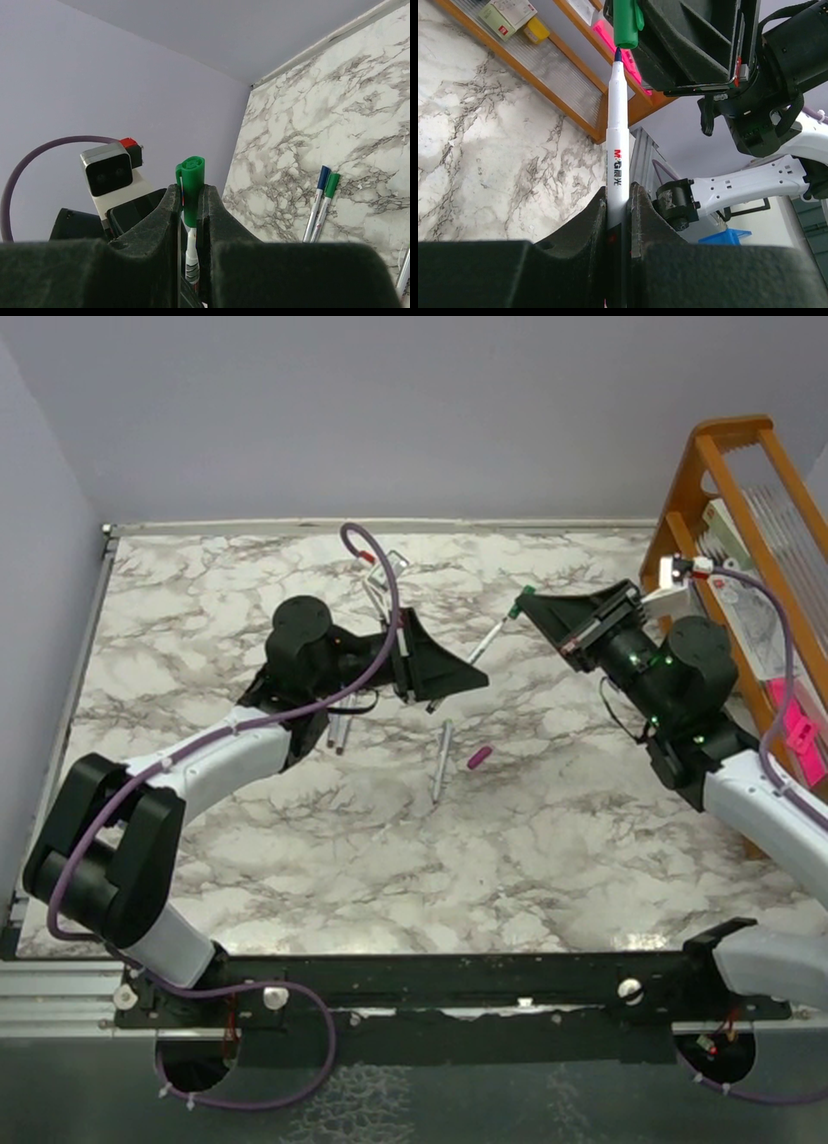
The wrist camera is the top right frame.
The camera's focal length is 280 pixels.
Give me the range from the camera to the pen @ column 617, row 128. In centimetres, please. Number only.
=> 12.0
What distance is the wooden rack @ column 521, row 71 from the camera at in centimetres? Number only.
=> 48.8
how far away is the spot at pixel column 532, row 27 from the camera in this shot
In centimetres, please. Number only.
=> 54.1
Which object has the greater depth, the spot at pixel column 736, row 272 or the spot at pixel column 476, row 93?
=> spot at pixel column 476, row 93
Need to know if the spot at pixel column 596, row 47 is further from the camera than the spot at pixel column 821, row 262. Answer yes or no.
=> No.
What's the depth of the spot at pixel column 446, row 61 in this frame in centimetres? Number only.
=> 39.8
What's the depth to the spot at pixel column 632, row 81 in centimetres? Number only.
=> 49.6
